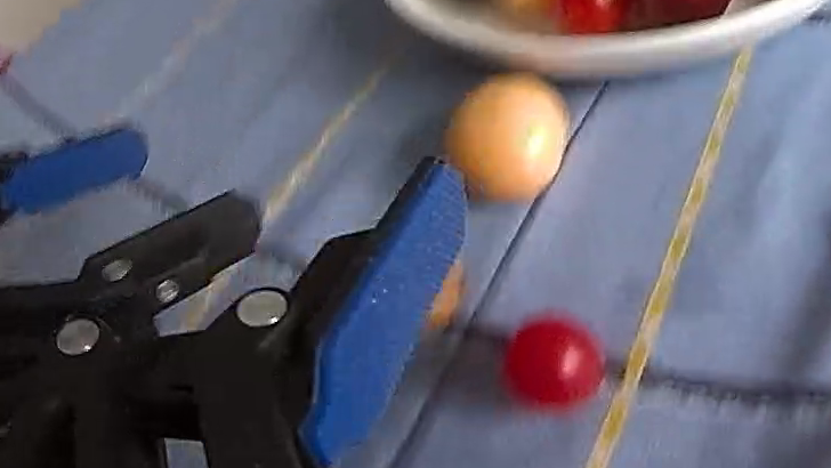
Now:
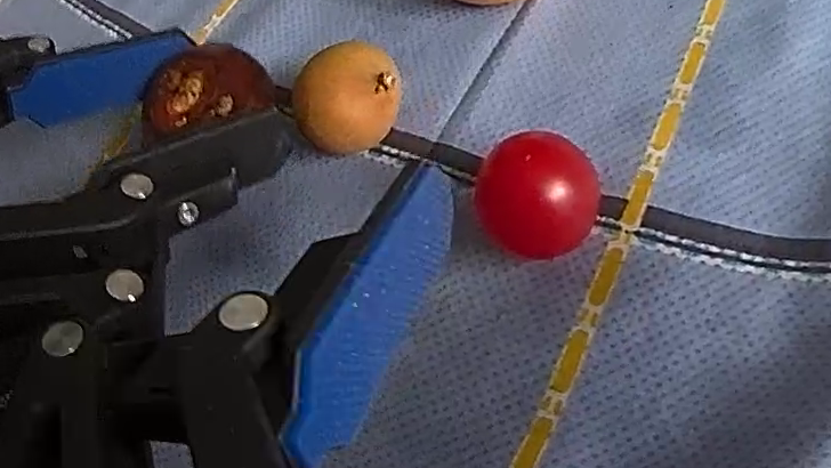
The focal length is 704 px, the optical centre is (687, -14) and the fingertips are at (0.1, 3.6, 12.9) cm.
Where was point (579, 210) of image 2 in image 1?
[590, 368]
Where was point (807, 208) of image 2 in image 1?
[779, 356]
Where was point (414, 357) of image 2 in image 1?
out of view
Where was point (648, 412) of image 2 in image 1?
out of view
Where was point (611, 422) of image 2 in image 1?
out of view
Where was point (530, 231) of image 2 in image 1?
[551, 388]
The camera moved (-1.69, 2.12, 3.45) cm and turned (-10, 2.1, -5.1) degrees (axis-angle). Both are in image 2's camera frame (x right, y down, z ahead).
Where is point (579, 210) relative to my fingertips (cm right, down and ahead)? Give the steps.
In image 1: (590, 368)
Lens distortion: too large to triangulate
Depth ≈ 13.5 cm
Right of the camera ≈ -2.2 cm
Down from the camera ≈ 4.5 cm
Offset = (right, down, depth) − fingertips = (-2.2, 4.5, 13.5) − (0.1, 3.6, 12.9) = (-2.3, 0.9, 0.6) cm
Between the fingers? maybe
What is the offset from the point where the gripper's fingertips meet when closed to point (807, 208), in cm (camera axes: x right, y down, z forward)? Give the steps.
In image 1: (779, 356)
Lens distortion: noticeable, but triangulation still works here
With the camera's turn undone = (779, 356) rotated by (10, -2.1, 5.1) degrees = (722, 215)
Shift in x = 722 − 807 = -85 px
Pixels from centre = 722 − 687 = 35 px
Depth = (focal length × move right − pixels from centre × move ahead) / shift = (704 × (-1.69) − 35 × 3.45) / (-85) = (-1189.76 − 120.75) / (-85) = -1310.51 / (-85) = 15.4 cm
Right of the camera ≈ 2.7 cm
Down from the camera ≈ 5.1 cm
Offset = (right, down, depth) − fingertips = (2.7, 5.1, 15.4) − (0.1, 3.6, 12.9) = (2.6, 1.5, 2.5) cm
Between the fingers? no
